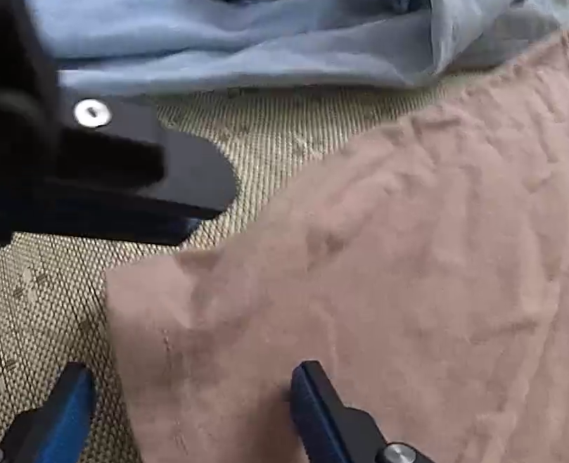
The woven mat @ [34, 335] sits 13.0 cm from the camera.
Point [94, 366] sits 12.3 cm from the camera.
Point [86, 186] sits 7.1 cm from the camera.
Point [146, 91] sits 22.0 cm from the camera.
